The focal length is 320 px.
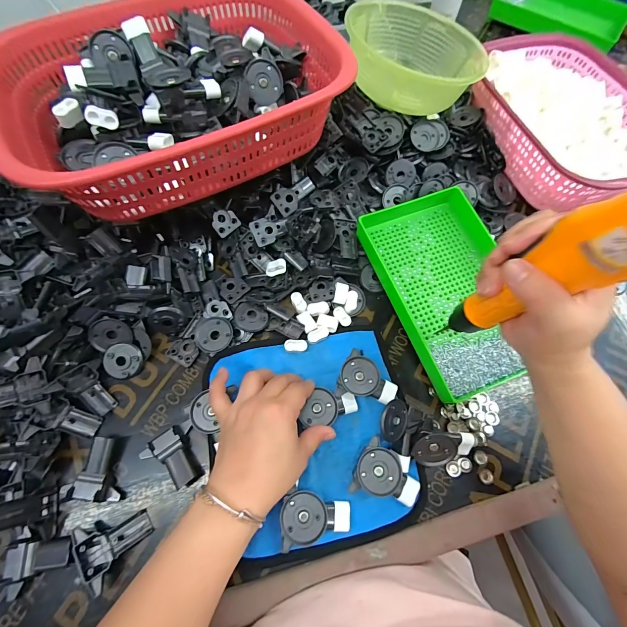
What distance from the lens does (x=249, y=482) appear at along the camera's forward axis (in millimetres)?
247

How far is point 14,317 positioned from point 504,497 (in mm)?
541

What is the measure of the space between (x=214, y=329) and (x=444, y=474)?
0.298 metres

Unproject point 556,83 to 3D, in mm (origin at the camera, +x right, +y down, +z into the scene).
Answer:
(363, -345, 483)

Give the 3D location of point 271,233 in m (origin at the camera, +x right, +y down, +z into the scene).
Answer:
(-0.051, -0.098, 0.396)

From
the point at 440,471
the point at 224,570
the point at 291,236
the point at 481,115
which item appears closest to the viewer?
the point at 224,570

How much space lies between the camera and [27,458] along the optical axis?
0.988 ft

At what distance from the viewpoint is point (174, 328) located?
0.382m

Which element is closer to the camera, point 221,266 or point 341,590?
point 341,590

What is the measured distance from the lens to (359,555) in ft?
0.993

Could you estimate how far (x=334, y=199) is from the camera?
43.2 cm

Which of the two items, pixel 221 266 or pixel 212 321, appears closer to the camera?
pixel 212 321

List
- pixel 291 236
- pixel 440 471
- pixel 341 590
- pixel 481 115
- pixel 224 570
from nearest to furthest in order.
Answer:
pixel 224 570
pixel 341 590
pixel 440 471
pixel 291 236
pixel 481 115

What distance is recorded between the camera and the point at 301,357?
379mm

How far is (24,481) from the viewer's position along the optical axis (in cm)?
30.6

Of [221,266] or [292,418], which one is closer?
[292,418]

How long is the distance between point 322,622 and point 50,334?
0.374m

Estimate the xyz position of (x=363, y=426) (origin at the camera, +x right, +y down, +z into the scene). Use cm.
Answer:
(5.4, 12.3, 34.9)

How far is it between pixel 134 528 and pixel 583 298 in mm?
418

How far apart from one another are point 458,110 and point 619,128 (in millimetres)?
236

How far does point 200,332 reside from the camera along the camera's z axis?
0.377m

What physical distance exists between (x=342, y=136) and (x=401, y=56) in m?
0.219

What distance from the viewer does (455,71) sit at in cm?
47.3
